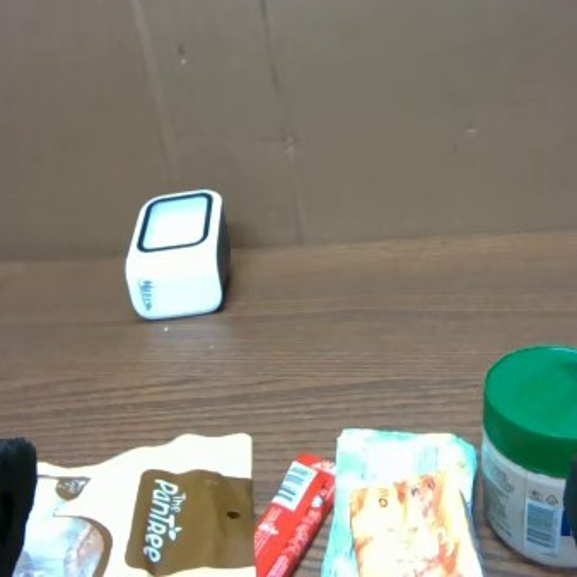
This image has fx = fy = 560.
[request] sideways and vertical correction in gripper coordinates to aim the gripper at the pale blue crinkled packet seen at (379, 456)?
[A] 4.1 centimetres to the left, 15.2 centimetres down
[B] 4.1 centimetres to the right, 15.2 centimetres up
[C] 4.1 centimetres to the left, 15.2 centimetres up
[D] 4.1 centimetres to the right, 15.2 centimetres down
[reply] D
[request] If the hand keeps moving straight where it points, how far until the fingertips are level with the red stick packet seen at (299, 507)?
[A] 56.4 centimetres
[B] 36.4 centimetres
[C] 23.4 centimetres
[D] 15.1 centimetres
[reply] D
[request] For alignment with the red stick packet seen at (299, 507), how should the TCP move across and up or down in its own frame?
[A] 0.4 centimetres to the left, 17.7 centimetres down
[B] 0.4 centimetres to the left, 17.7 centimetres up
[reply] A
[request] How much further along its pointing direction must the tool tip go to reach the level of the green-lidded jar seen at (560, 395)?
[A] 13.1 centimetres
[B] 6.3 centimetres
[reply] A
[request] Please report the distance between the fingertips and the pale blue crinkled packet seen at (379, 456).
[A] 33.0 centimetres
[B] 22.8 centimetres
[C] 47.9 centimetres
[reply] B
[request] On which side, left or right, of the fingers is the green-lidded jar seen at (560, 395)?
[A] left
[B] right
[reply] B
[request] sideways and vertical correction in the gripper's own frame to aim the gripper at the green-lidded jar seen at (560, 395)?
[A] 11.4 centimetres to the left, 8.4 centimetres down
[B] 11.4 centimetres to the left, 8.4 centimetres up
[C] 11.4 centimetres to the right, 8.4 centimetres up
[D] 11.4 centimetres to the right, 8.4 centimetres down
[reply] D
